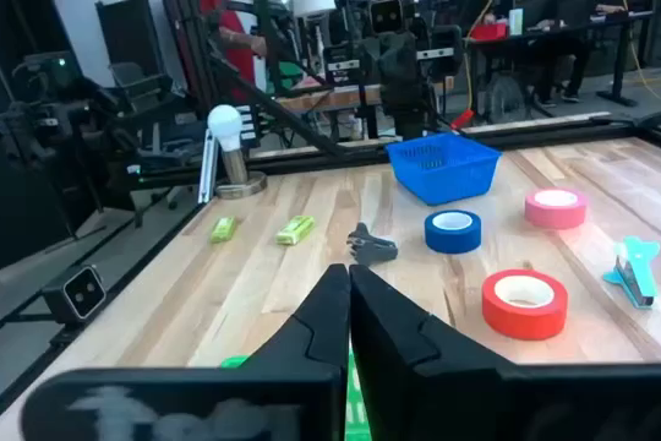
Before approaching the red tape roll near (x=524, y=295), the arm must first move 158 mm to the right and 117 mm down.
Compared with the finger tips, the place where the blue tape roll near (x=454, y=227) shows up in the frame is higher.
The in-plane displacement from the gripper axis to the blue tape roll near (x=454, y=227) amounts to 140 mm to the right and 109 mm down.
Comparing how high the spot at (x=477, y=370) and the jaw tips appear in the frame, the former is lower.
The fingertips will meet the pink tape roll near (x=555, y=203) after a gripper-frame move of 253 mm to the right, 84 mm down and 324 mm forward.
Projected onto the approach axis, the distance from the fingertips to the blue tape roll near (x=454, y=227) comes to 315 mm.
